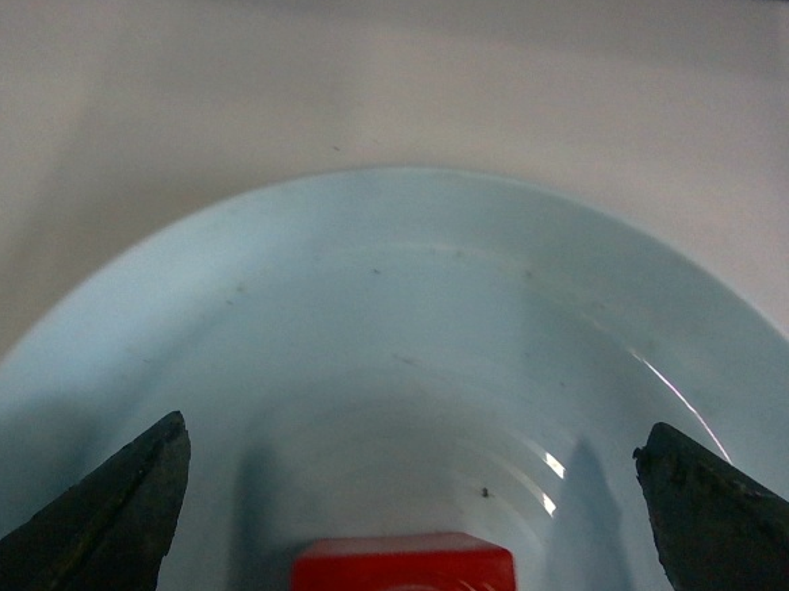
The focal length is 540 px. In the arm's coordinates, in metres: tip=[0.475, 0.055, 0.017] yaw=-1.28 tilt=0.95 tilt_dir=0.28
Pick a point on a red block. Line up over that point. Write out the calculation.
Red block: at (406, 580)
Where the gripper would land: (409, 445)
Gap right in the picture ≈ -0.002 m
Gap up in the picture ≈ -0.025 m
Picture right, in the arm's axes = (cos(yaw), sin(yaw)) = (cos(-1.28), sin(-1.28)) = (0.287, -0.958)
Picture up, in the arm's axes = (-sin(yaw), cos(yaw)) = (0.958, 0.287)
Move = gap right * picture right + gap up * picture up = -0.002 * (0.287, -0.958) + (-0.025) * (0.958, 0.287) = (-0.025, -0.005) m
Target = tip + move = (0.475, 0.055) + (-0.025, -0.005) = (0.450, 0.050) m
Distance to move = sqrt((-0.025)^2 + (-0.005)^2) = 0.025 m
Lined up to begin with (within 0.02 m)? 0.025 >= 0.02, so no
